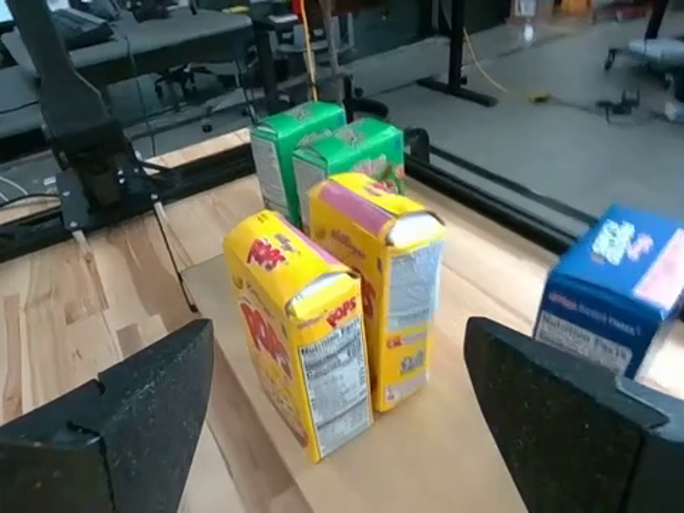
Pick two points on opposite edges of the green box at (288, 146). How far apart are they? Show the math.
True span ≈ 9.1 cm
Edges: (265, 202), (308, 103)
Apparent span = √((308 - 265)² + (202 - 103)²) = 108 px
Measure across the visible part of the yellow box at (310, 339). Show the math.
True span ≈ 13.9 cm
Edges: (279, 214), (337, 448)
Apparent span = √((337 - 279)² + (448 - 214)²) = 241 px
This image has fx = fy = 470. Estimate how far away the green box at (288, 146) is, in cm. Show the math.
Depth = focal length · true span / apparent span = 470 · 9.1 / 108 = 39.6 cm
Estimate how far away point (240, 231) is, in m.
0.242
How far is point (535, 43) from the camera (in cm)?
441.4
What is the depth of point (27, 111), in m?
0.903
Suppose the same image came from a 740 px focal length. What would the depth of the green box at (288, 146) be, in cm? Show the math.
Depth = focal length · true span / apparent span = 740 · 9.1 / 108 = 62.4 cm
